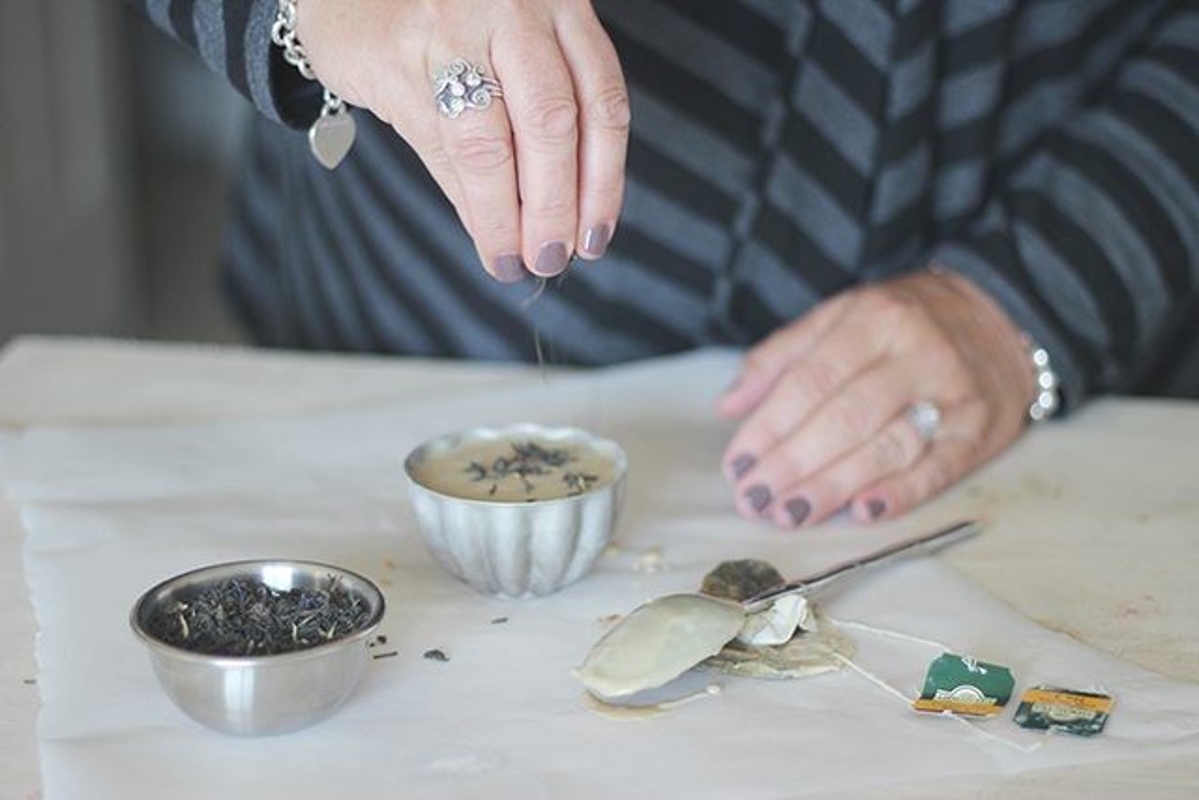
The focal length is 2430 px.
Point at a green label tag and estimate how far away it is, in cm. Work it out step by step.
Location: (965, 686)
Edge pixels: (924, 688), (1014, 684)
Apparent span = √((1014 − 924)² + (688 − 684)²) = 90 px
Physical span ≈ 2.8 cm
Depth = focal length × physical span ÷ apparent span = 2430 × 2.8 ÷ 90 = 75.6 cm
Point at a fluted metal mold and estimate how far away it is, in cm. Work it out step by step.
Location: (518, 525)
Edge pixels: (416, 525), (617, 518)
Apparent span = √((617 − 416)² + (525 − 518)²) = 201 px
Physical span ≈ 6.6 cm
Depth = focal length × physical span ÷ apparent span = 2430 × 6.6 ÷ 201 = 79.8 cm
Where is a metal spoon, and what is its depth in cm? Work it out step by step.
Location: (712, 622)
Edge pixels: (577, 675), (978, 525)
Apparent span = √((978 − 577)² + (675 − 525)²) = 428 px
Physical span ≈ 13.3 cm
Depth = focal length × physical span ÷ apparent span = 2430 × 13.3 ÷ 428 = 75.5 cm
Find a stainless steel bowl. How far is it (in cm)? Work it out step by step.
Location: (259, 675)
Edge pixels: (150, 660), (366, 651)
Apparent span = √((366 − 150)² + (660 − 651)²) = 216 px
Physical span ≈ 6.3 cm
Depth = focal length × physical span ÷ apparent span = 2430 × 6.3 ÷ 216 = 70.9 cm
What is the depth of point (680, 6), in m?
1.036
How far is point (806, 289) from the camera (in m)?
1.066
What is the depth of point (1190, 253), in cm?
103.5
